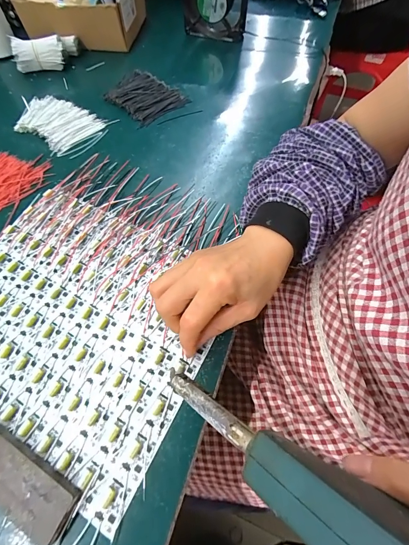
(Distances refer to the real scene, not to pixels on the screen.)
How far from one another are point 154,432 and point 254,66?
60.6 centimetres

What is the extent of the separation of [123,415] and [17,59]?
647mm

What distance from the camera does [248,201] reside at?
0.319 meters

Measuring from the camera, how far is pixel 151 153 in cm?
41.5

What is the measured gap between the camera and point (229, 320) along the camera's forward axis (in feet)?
0.867

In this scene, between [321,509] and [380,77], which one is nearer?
[321,509]

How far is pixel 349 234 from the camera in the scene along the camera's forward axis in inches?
13.85

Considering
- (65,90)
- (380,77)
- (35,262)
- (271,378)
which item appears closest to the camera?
(35,262)

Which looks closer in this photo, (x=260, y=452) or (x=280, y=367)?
(x=260, y=452)

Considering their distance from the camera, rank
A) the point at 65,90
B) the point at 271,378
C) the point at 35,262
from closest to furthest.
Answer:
the point at 35,262
the point at 271,378
the point at 65,90

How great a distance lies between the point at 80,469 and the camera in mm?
240

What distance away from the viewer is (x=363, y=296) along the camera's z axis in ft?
0.804

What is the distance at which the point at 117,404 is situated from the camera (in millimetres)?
263

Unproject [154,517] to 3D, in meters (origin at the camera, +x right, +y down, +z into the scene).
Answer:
(-0.039, 0.183, 0.232)

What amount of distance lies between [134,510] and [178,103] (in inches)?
20.61

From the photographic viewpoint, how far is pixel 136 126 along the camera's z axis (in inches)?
17.51

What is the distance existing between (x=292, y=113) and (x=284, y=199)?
0.866 feet

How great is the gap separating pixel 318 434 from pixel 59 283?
0.328 m

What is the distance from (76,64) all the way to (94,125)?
0.753 ft

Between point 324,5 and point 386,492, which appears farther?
point 324,5

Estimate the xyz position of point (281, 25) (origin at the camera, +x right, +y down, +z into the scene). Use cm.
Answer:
(16.1, -51.8, 57.3)

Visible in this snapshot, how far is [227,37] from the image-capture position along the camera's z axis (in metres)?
0.551

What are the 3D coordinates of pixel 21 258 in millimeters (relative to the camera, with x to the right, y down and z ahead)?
(-219, -18, 330)
